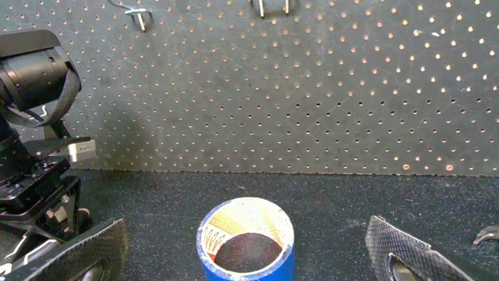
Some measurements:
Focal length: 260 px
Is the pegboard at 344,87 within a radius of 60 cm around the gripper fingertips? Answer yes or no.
yes
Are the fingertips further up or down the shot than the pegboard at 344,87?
down
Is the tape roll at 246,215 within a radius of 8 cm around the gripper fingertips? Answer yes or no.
no
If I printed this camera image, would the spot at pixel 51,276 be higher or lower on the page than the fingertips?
lower
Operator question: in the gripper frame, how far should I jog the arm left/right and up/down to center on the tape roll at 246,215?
left: 0.4 cm, down: 12.3 cm
